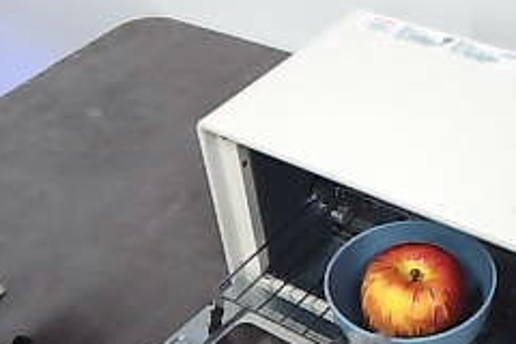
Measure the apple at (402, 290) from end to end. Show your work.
True span ≈ 7.1 cm
Edge pixels: (360, 290), (465, 290)
Span in pixels = 465 - 360 = 105 px
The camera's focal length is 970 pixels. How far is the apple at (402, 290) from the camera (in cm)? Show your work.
Distance from the camera = focal length · true span / span in pixels = 970 · 7.1 / 105 = 65.6 cm
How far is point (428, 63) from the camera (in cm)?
76.6
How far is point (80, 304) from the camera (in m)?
0.872
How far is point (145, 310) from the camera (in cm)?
85.9
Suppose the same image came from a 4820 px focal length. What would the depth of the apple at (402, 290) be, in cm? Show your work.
Distance from the camera = focal length · true span / span in pixels = 4820 · 7.1 / 105 = 325.9 cm
